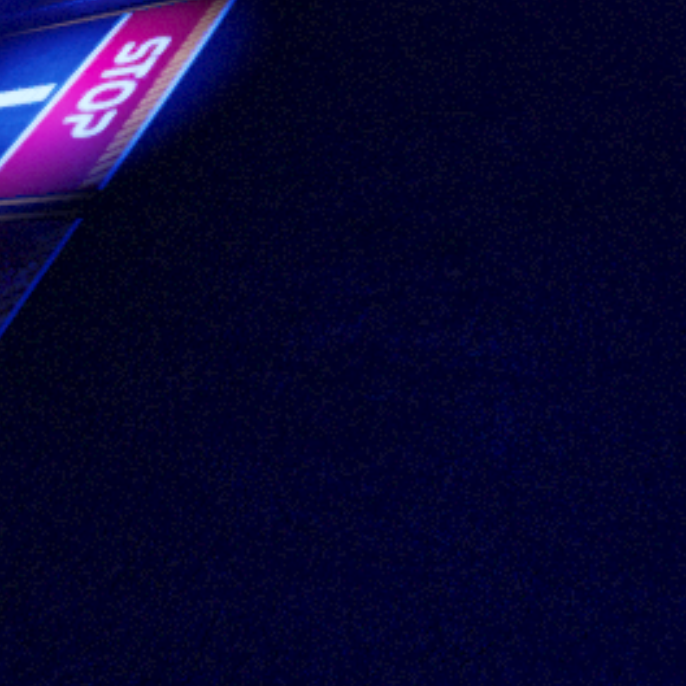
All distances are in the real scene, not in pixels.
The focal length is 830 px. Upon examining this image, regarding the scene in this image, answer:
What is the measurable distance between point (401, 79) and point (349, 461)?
14.3 ft

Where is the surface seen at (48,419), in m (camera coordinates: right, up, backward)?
(-2.12, -0.53, -5.79)

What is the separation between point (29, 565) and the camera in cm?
495

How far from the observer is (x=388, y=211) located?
21.2 feet

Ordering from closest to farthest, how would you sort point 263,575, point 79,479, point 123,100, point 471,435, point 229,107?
point 263,575 < point 471,435 < point 79,479 < point 229,107 < point 123,100

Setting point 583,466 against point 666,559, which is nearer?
point 666,559

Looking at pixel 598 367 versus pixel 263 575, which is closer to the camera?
pixel 263 575

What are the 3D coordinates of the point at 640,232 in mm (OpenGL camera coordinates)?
(1887, 746, -5633)

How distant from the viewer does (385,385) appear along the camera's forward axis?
17.2 ft

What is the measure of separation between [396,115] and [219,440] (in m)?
3.63

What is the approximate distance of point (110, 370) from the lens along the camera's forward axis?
5.99m

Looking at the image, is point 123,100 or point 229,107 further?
point 123,100

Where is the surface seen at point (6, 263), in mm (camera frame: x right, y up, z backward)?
(-3158, 749, -7401)

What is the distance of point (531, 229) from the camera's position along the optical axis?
19.4ft

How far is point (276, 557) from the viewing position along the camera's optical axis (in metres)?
4.61

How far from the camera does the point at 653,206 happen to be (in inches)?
227

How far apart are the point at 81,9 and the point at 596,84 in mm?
8222

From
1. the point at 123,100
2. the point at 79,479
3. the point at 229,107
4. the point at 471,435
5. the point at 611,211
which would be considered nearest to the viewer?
the point at 471,435

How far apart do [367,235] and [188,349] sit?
5.28ft

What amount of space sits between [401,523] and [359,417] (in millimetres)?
780

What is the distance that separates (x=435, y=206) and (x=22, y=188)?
4.60 m

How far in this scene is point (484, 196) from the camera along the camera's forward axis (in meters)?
6.30

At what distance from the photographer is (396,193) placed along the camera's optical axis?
21.7 feet
